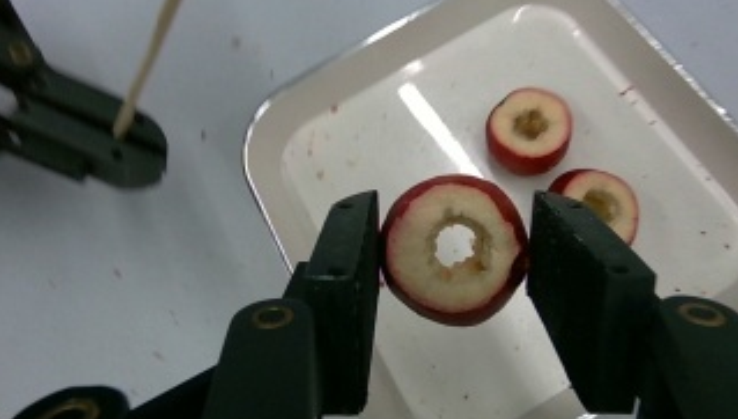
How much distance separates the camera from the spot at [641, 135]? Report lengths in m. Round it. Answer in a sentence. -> In camera coordinates, the spot at [641, 135] has a depth of 0.17 metres.
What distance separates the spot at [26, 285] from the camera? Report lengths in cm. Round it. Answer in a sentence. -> The camera is separated from the spot at [26, 285] by 21 centimetres.
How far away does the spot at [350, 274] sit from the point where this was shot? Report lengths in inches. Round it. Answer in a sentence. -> The z-distance from the camera to the spot at [350, 274] is 3 inches.
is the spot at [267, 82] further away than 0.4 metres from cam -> No
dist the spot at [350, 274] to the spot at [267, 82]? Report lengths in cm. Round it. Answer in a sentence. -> distance from the spot at [350, 274] to the spot at [267, 82] is roughly 17 centimetres
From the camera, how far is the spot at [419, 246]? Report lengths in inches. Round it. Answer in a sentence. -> Along the camera's viewing axis, the spot at [419, 246] is 3 inches out.
